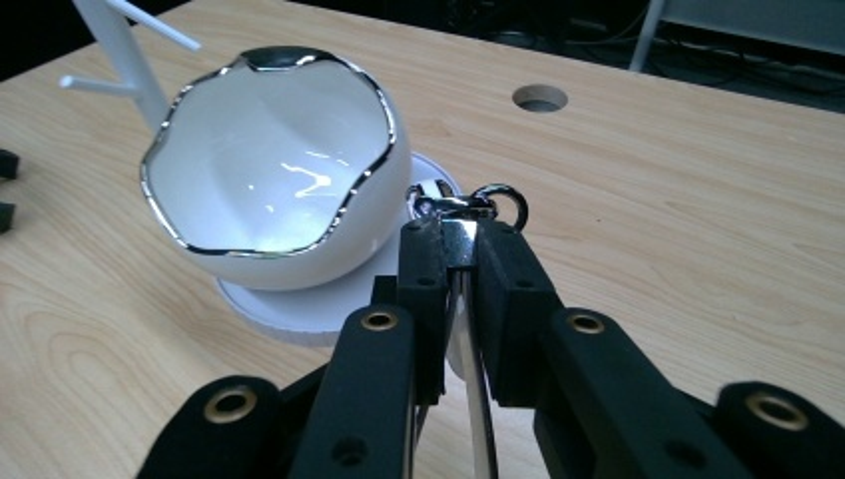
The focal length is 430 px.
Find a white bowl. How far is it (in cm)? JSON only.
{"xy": [278, 162], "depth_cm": 27.8}
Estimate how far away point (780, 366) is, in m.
0.217
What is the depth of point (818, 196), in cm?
29.3
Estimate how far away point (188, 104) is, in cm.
23.7
